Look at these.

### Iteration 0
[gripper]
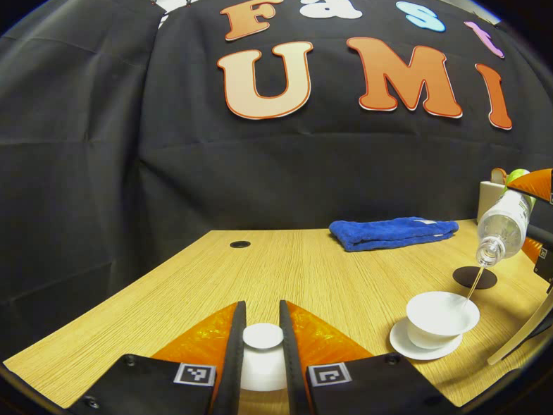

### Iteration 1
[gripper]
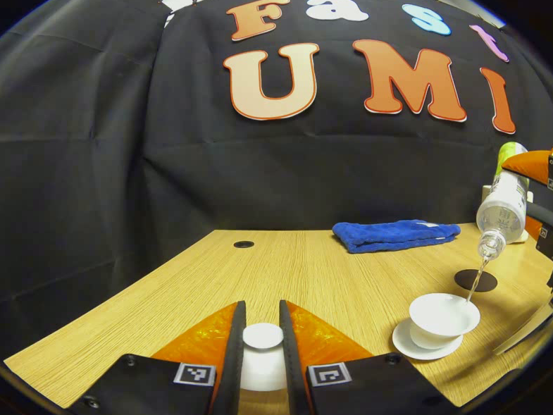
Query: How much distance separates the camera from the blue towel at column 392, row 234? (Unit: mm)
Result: About 556 millimetres
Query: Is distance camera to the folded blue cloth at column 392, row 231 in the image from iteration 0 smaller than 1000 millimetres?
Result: Yes
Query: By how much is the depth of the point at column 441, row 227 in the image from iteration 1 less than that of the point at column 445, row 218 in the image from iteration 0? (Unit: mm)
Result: 90 millimetres
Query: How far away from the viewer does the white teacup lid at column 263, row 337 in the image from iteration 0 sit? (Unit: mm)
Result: About 100 millimetres
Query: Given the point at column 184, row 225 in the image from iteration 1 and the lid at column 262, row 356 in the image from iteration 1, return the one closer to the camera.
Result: The lid at column 262, row 356 in the image from iteration 1
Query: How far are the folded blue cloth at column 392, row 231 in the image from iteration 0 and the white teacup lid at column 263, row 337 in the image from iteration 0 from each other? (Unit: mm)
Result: About 565 millimetres
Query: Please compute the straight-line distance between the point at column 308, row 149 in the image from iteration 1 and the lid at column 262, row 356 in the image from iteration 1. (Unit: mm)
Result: About 663 millimetres
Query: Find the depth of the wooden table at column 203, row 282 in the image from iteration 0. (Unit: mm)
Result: About 381 millimetres
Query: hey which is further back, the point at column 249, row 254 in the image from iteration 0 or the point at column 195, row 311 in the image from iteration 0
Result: The point at column 249, row 254 in the image from iteration 0
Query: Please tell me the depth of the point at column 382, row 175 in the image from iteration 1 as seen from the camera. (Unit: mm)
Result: About 650 millimetres
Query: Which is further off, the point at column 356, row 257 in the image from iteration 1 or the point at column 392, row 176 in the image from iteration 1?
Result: The point at column 392, row 176 in the image from iteration 1
